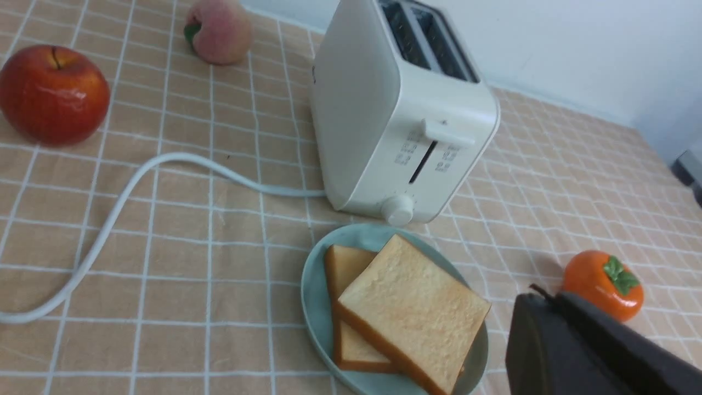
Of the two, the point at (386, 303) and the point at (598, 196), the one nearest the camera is the point at (386, 303).
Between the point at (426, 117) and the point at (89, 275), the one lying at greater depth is the point at (426, 117).
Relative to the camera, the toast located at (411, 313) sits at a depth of 41.3 cm.
